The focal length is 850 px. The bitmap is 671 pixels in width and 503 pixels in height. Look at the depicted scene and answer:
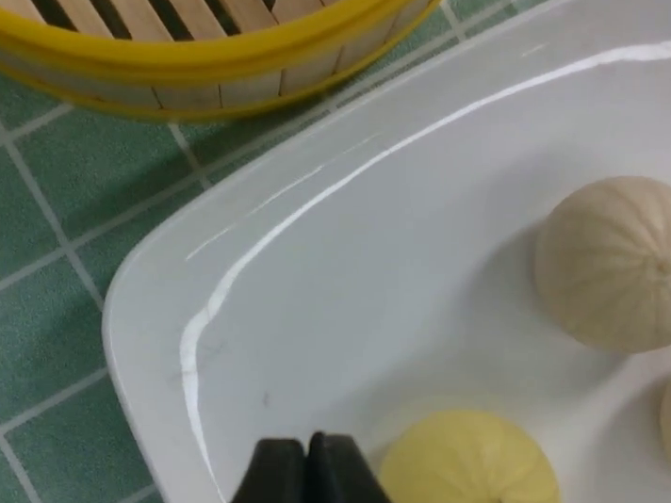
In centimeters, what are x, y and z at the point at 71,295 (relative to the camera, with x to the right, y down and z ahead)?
(-8.2, 1.4, 26.0)

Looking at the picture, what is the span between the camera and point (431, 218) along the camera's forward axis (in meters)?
0.268

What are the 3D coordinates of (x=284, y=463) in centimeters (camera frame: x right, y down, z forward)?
(-0.6, 2.6, 10.4)

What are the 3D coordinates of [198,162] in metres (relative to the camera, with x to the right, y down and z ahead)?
(-0.043, -0.028, 0.265)

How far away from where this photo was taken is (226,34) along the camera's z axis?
0.801 ft

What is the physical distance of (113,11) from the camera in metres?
0.246

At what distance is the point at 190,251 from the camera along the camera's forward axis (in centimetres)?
25.0

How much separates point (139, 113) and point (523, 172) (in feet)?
0.393

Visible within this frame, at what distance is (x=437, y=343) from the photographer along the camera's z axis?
0.267 m

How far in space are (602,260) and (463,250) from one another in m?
0.044

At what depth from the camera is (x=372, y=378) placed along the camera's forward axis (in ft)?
0.867

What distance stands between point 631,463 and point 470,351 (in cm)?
6.0

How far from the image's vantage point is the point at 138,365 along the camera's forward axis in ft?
0.820

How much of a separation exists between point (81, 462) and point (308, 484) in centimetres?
17.8

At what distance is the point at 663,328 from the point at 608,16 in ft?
0.322

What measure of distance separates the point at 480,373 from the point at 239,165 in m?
0.099

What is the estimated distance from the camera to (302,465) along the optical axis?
10.4 centimetres

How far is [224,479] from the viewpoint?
25.6 cm
